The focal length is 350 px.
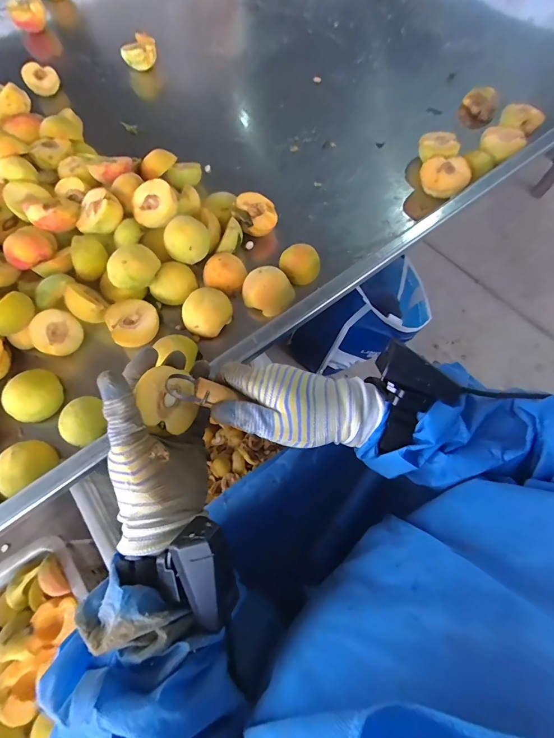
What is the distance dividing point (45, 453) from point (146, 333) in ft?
0.573

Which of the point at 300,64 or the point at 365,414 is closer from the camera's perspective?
the point at 365,414

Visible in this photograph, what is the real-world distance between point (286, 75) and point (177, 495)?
784 mm

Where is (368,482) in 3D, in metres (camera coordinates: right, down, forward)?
(0.095, 0.118, 0.364)

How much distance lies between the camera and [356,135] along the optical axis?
0.596 metres

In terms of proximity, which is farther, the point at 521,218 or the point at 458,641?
the point at 521,218

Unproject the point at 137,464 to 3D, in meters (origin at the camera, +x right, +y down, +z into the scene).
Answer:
(-0.102, 0.070, 0.256)

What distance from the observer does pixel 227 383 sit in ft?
1.045

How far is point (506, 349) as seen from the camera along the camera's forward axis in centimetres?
84.6

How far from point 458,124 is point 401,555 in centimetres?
69.9

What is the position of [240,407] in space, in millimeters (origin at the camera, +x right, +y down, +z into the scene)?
(-32, 33, 300)

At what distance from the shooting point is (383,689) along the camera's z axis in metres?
0.184

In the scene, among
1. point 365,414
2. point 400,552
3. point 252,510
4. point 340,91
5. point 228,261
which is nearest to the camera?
point 400,552

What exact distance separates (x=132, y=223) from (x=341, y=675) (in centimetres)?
51.0

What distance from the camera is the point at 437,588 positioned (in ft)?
0.721

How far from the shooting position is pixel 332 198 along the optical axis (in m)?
0.557

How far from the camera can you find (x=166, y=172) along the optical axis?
52.8 cm

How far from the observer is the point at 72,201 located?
0.486 m

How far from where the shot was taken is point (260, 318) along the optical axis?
1.629ft

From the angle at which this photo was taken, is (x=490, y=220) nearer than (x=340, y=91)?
No

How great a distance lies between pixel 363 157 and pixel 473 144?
0.199m

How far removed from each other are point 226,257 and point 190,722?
452 mm

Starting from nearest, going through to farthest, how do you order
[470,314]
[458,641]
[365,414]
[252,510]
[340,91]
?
[458,641]
[365,414]
[252,510]
[340,91]
[470,314]
